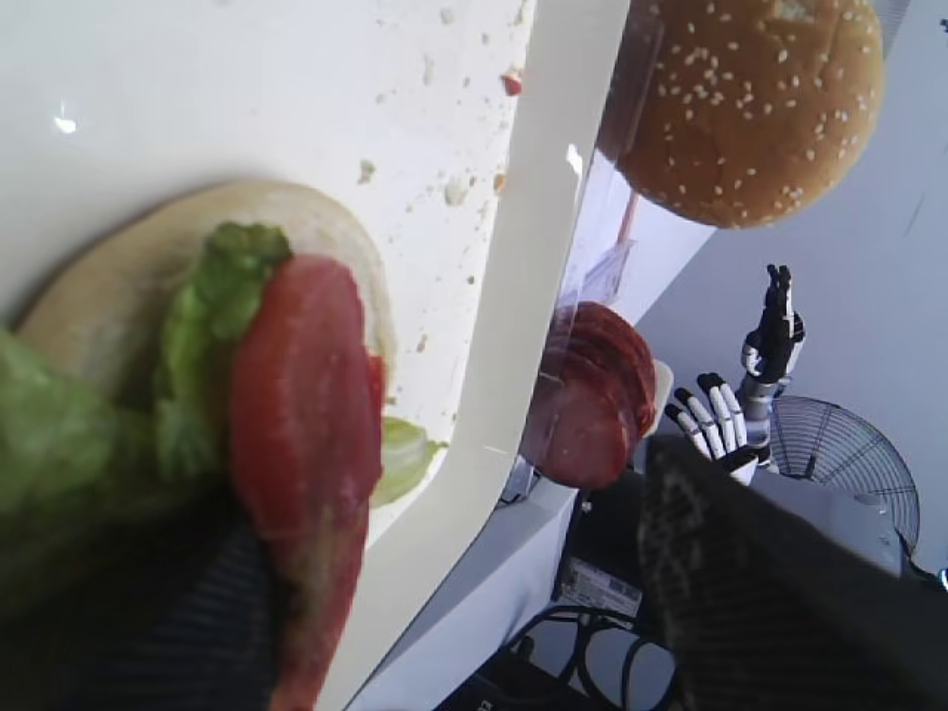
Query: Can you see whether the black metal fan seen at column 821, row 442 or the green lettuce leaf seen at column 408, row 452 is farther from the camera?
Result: black metal fan
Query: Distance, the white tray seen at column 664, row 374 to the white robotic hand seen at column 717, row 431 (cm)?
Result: 61.3
